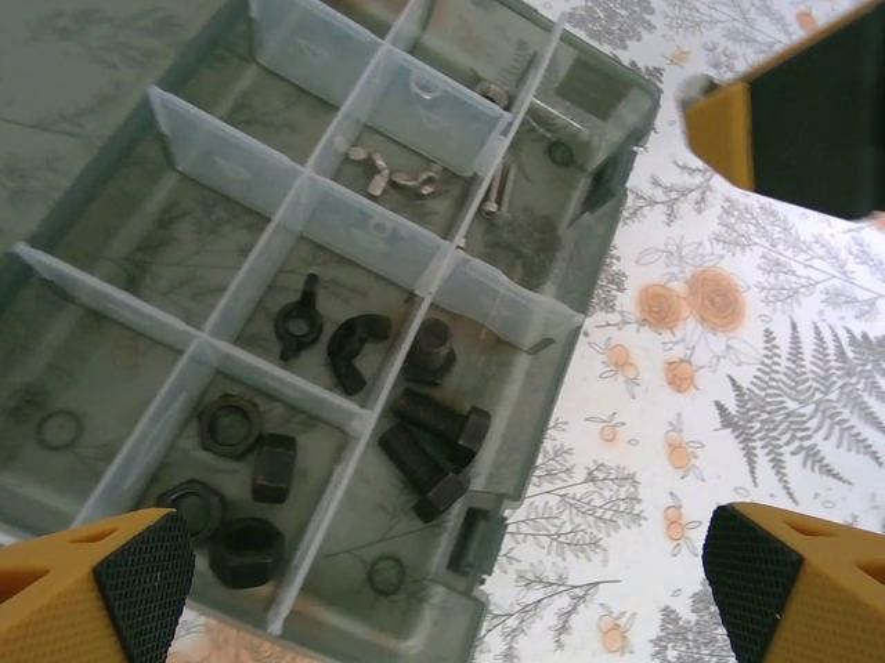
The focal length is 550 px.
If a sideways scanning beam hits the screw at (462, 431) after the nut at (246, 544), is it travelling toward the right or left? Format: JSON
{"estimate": "right"}
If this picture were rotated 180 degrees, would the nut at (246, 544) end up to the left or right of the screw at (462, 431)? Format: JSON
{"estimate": "right"}
